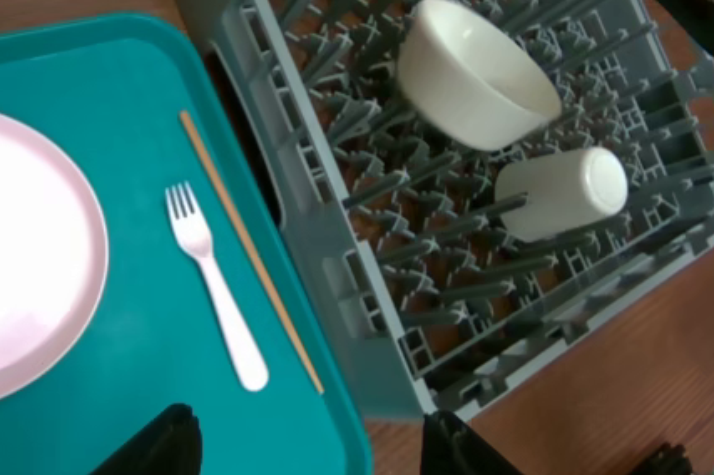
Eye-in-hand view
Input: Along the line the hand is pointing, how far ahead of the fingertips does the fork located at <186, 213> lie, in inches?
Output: Around 11.6 in forward.
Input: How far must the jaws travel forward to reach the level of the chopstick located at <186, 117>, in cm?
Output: Roughly 34.2 cm.
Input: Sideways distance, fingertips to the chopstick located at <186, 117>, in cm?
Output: Should be 9.6 cm left.
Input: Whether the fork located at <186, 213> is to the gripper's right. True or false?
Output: false
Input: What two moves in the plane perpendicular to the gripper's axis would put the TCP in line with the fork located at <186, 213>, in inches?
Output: Move the gripper 3.6 in left and 3.4 in down.
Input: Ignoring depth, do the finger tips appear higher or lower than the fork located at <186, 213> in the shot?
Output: In the shot, the finger tips appear lower than the fork located at <186, 213>.
